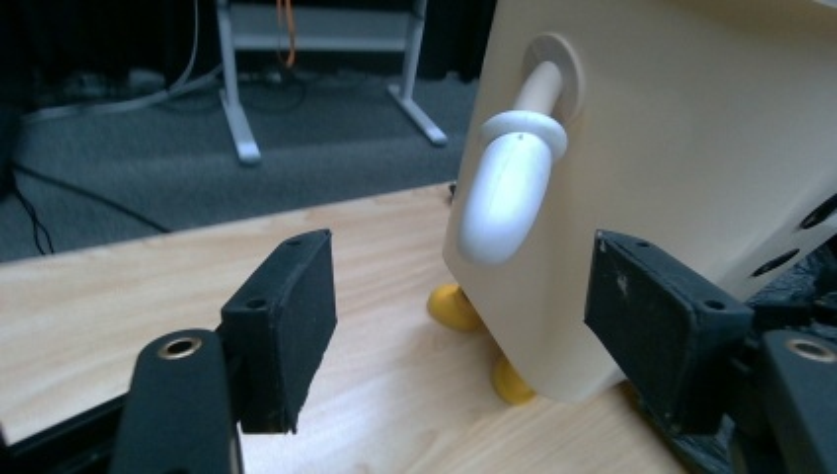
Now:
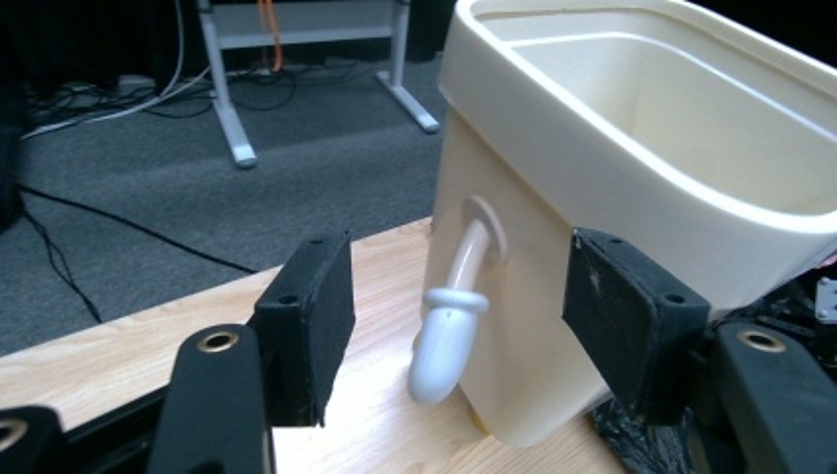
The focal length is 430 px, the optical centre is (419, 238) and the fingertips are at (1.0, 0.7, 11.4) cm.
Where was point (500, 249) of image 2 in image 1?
[578, 95]
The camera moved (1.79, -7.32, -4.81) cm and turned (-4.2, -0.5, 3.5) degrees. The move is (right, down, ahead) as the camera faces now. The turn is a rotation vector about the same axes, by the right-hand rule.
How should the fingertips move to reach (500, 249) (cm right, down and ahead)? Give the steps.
Match in image 1: (578, 95)
Lens distortion: small
Without the rotation = (578, 95) rotated by (4.2, 0.5, -3.5) degrees = (577, 49)
Disparity in y = 49 - 249 = -200 px
Pixels from centre = 49 - 238 = -189 px
Depth = (focal length * move down - pixels from centre * move ahead) / disparity = (430 * (-7.32) - (-189) * (-4.81)) / (-200) = (-3147.6 - 909.09) / (-200) = -4056.69 / (-200) = 20.3 cm
Right of the camera = (x - centre x) * depth / focal length = (500 - 419) * 20.3 / 430 = 3.8 cm
Down from the camera = (y - centre y) * depth / focal length = (249 - 238) * 20.3 / 430 = 0.5 cm
From the fingertips = (right, down, depth) - fingertips = (3.8, 0.5, 20.3) - (1.0, 0.7, 11.4) = (2.8, -0.2, 8.9) cm
Between the fingers? no
